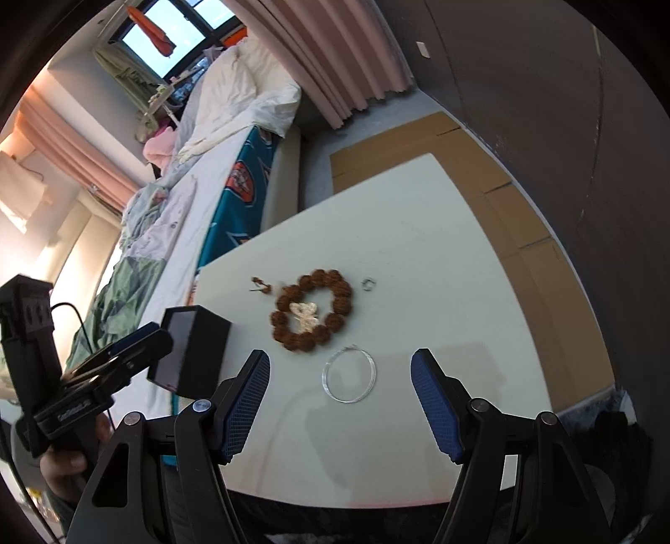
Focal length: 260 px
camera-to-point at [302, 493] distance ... 17.6 centimeters
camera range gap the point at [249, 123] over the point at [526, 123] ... 44.0 centimeters
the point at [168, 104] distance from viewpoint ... 129.6 centimeters
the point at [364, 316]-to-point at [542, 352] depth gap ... 22.8 centimeters
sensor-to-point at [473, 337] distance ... 17.9 centimeters
